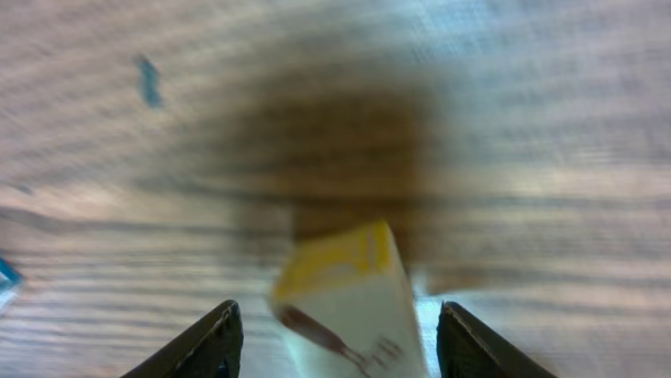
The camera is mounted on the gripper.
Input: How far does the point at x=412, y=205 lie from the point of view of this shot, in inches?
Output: ~4 in
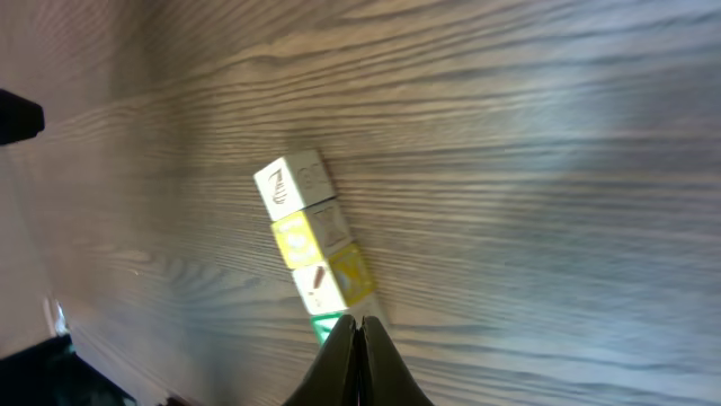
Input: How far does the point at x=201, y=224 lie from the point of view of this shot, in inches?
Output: ~13 in
